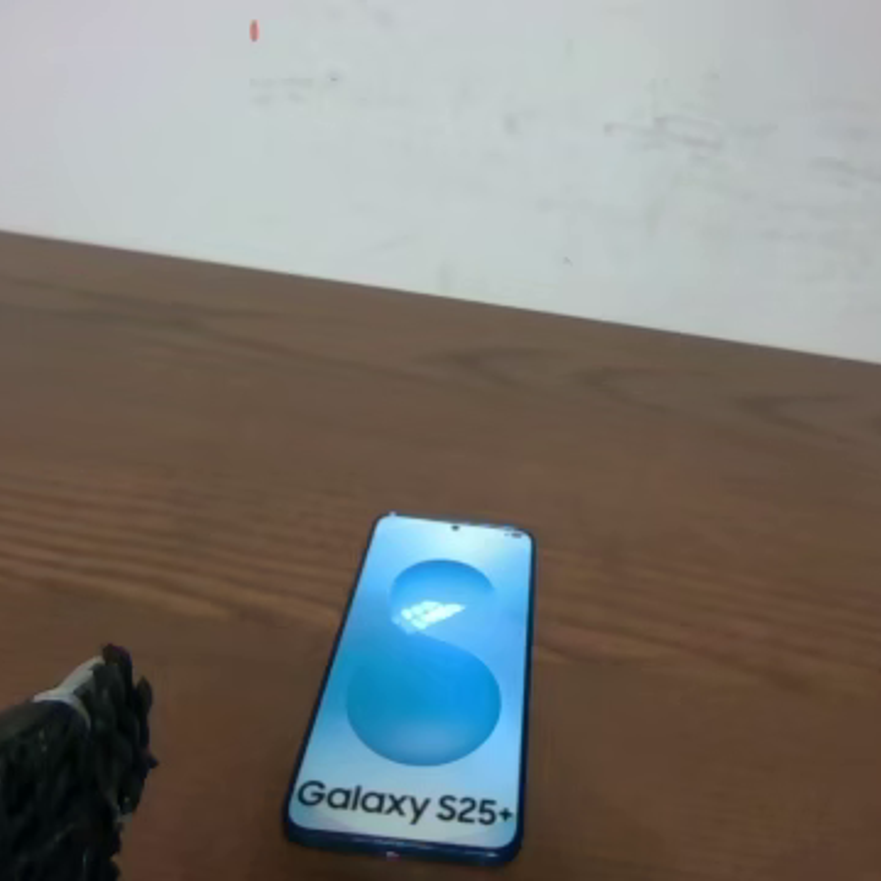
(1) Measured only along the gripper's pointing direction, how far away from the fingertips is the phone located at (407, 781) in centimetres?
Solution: 11.2 cm.
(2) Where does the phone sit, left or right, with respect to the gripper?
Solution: Left.
